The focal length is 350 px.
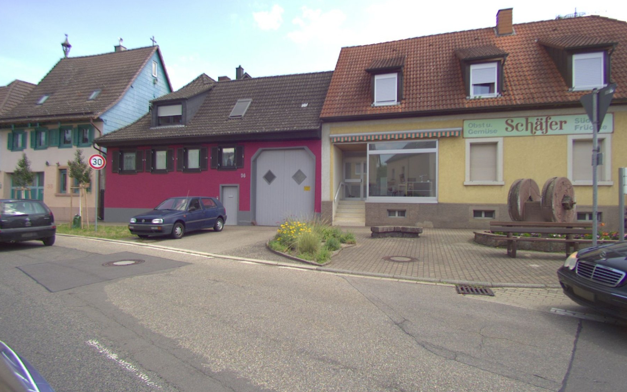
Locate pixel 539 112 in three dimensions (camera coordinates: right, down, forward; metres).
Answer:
(8.55, -3.07, 13.57)

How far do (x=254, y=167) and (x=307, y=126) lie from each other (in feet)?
11.2

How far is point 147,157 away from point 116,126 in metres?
4.42

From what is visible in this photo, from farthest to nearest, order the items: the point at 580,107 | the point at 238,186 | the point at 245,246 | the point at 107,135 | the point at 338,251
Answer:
1. the point at 107,135
2. the point at 238,186
3. the point at 580,107
4. the point at 245,246
5. the point at 338,251

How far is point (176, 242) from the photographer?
11.1 m

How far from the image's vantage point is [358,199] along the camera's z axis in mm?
17743

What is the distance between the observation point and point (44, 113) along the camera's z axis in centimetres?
2158

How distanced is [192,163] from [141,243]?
8.01 m

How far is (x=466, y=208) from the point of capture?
46.5ft

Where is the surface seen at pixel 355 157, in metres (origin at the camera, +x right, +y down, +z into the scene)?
(2.36, -2.12, 19.75)

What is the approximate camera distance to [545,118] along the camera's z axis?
44.3 ft

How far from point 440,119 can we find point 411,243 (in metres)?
6.51

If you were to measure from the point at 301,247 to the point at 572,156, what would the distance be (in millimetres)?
11277

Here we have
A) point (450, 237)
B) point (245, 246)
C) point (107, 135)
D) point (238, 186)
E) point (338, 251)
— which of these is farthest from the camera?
point (107, 135)

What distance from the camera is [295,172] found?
16.6 meters

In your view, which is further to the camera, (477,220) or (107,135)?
(107,135)

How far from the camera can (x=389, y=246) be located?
394 inches

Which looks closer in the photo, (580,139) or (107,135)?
(580,139)

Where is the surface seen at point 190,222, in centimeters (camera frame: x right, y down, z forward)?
(-438, 91, 1231)

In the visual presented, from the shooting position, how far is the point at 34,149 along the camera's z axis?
70.4 ft

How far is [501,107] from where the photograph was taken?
13709 millimetres

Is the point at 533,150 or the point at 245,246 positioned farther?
the point at 533,150

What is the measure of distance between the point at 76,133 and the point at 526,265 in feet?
76.4
